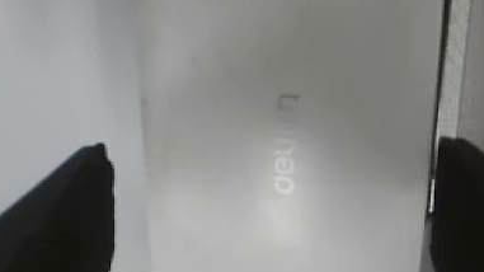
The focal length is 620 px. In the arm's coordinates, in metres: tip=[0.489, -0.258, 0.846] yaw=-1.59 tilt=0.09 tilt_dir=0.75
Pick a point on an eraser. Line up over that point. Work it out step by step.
Eraser: pixel (292, 79)
Where the gripper would land: (272, 156)
Gap right in the picture ~ 0.005 m
Gap up in the picture ~ 0.017 m
Picture right, in the arm's axes = (cos(yaw), sin(yaw)) = (cos(-1.59), sin(-1.59)) = (-0.019, -1.000)
Picture up, in the arm's axes = (-sin(yaw), cos(yaw)) = (1.000, -0.019)
Move = gap right * picture right + gap up * picture up = 0.005 * (-0.019, -1.000) + 0.017 * (1.000, -0.019) = (0.017, -0.005) m
New position = tip + move = (0.489, -0.258) + (0.017, -0.005) = (0.506, -0.263) m
Length of the move = sqrt(0.017**2 + (-0.005)**2) = 0.018 m
Lined up before the move (within 0.02 m)? 0.018 < 0.02, so yes
